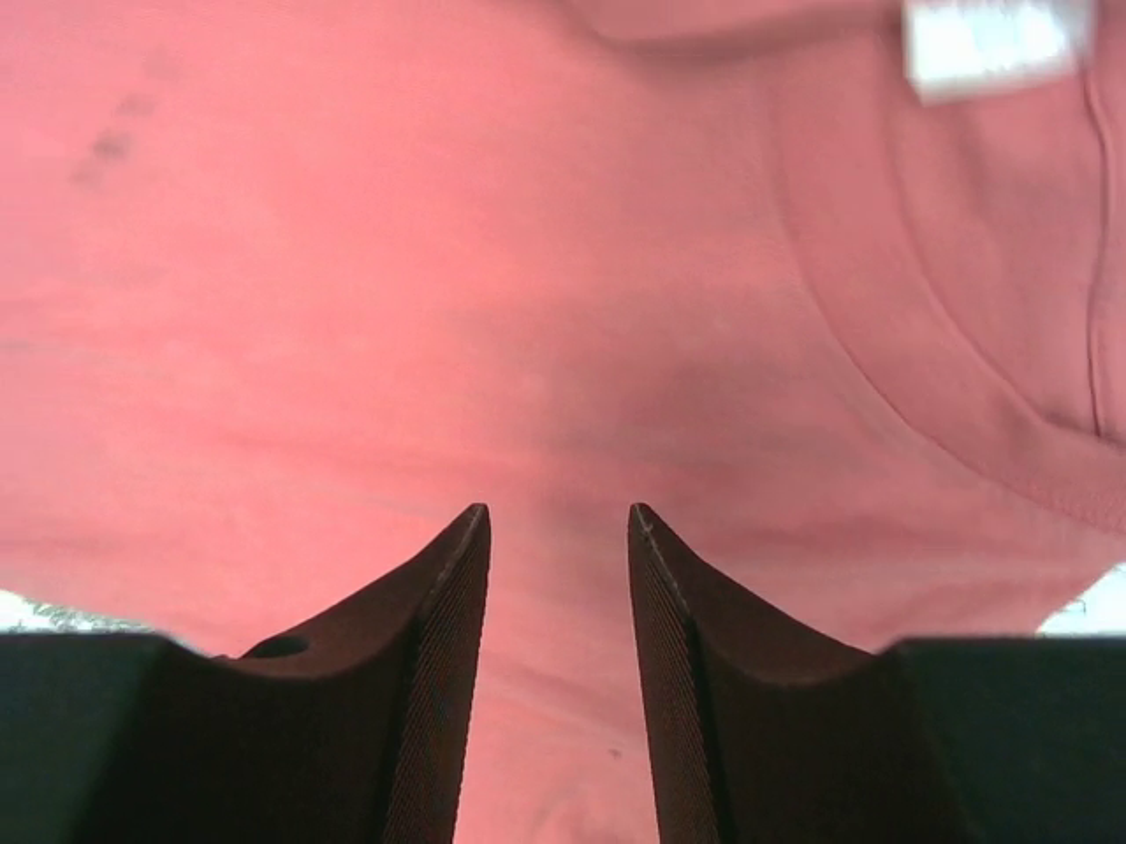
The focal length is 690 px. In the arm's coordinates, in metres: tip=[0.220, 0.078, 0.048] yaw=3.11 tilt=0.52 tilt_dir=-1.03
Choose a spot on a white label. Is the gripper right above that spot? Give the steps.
White label: at (972, 48)
Going straight down, the gripper lands at: (600, 447)
Error right in the picture ≈ 0.064 m
Error up in the picture ≈ 0.090 m
Picture right, in the arm's axes = (cos(yaw), sin(yaw)) = (cos(3.11), sin(3.11)) = (-1.000, 0.032)
Picture up, in the arm's axes = (-sin(yaw), cos(yaw)) = (-0.032, -1.000)
Move = error right × picture right + error up × picture up = 0.064 × (-1.000, 0.032) + 0.090 × (-0.032, -1.000) = (-0.067, -0.088) m
Target = tip + move = (0.220, 0.078) + (-0.067, -0.088) = (0.153, -0.010) m
Distance to move = √((-0.067)² + (-0.088)²) = 0.111 m
Lined up (within 0.02 m)? 0.111 ≥ 0.02, so no
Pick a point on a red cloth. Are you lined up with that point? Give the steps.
Red cloth: at (361, 271)
Going straight down, the gripper lands at: (600, 447)
Error right in the picture ≈ -0.064 m
Error up in the picture ≈ 0.042 m
Picture right, in the arm's axes = (cos(yaw), sin(yaw)) = (cos(3.11), sin(3.11)) = (-1.000, 0.032)
Picture up, in the arm's axes = (-sin(yaw), cos(yaw)) = (-0.032, -1.000)
Move = error right × picture right + error up × picture up = -0.064 × (-1.000, 0.032) + 0.042 × (-0.032, -1.000) = (0.063, -0.044) m
Target = tip + move = (0.220, 0.078) + (0.063, -0.044) = (0.283, 0.034) m
Distance to move = √(0.063² + (-0.044)²) = 0.077 m
Lined up (within 0.02 m)? 0.077 ≥ 0.02, so no
